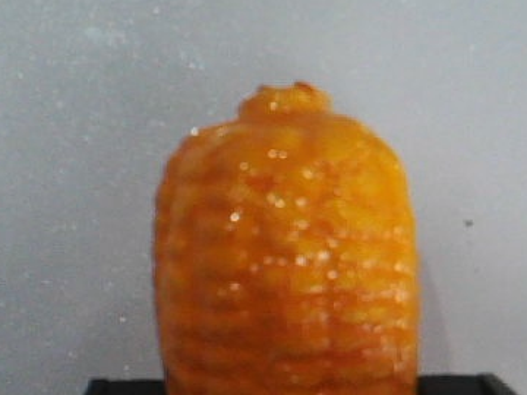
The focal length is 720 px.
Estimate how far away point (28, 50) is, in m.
0.148
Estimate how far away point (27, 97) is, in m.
0.147
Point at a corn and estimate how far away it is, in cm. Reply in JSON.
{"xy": [284, 253], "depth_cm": 9.3}
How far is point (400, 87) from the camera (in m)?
0.148
